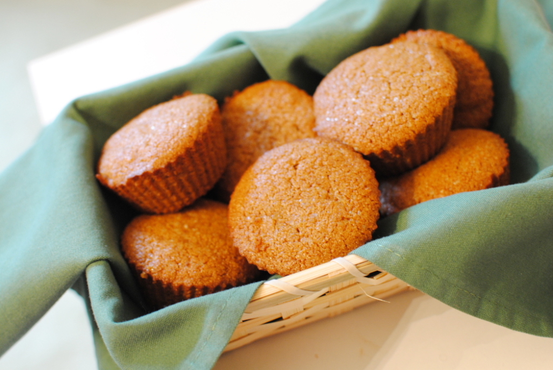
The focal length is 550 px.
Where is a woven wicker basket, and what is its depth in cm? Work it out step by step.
Pixel: (312, 297)
Endpoints: (224, 349), (387, 273)
Size in pixels = √((387 − 224)² + (349 − 273)²) = 180 px
True size ≈ 8.0 cm
Depth = focal length × true size / size in pixels = 550 × 8.0 / 180 = 24.4 cm
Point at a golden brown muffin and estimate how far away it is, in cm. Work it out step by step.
Pixel: (303, 206)
Endpoints: (233, 239), (373, 172)
Size in pixels = √((373 − 233)² + (239 − 172)²) = 155 px
True size ≈ 7.4 cm
Depth = focal length × true size / size in pixels = 550 × 7.4 / 155 = 26.3 cm
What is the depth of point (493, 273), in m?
0.23
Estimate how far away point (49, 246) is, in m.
0.26
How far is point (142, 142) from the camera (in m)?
0.28
